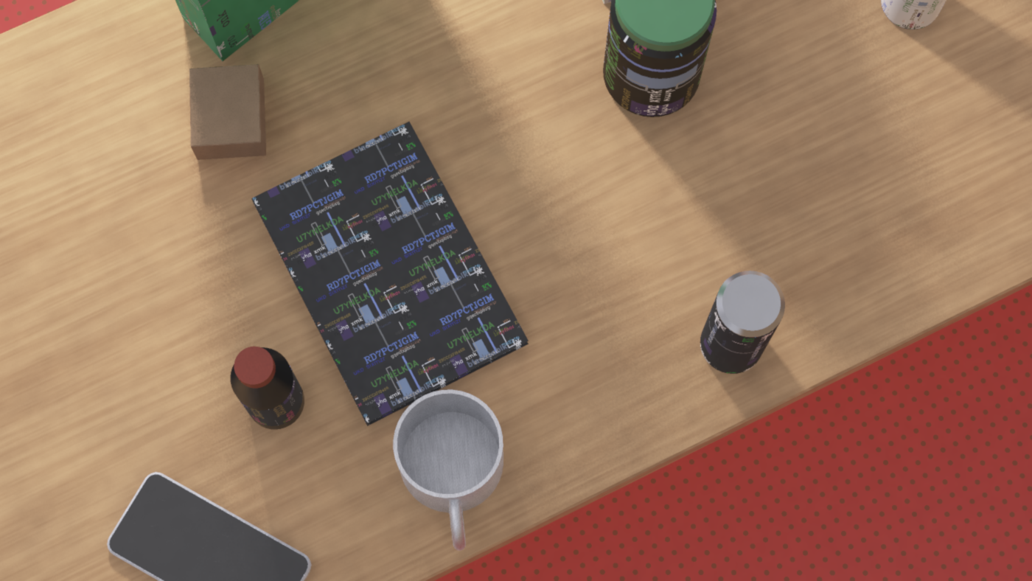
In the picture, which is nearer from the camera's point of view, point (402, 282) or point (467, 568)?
point (402, 282)

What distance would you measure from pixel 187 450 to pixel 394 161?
0.300 m

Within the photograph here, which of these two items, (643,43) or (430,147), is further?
(430,147)

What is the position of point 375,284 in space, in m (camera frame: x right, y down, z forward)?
(-0.118, -0.005, 1.498)

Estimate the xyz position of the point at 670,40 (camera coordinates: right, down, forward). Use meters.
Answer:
(0.122, -0.197, 1.404)

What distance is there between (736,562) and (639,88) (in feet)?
2.492

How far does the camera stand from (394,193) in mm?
1520

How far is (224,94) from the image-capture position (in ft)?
4.988

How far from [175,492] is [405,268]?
265mm

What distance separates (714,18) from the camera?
1430mm

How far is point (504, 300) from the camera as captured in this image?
58.83 inches

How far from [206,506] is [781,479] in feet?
2.779

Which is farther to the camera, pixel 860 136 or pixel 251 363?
pixel 860 136

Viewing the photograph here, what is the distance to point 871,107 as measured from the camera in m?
1.554

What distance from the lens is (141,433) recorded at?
147.6cm

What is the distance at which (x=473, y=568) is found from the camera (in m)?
2.054

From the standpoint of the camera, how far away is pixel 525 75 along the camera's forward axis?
5.124 ft
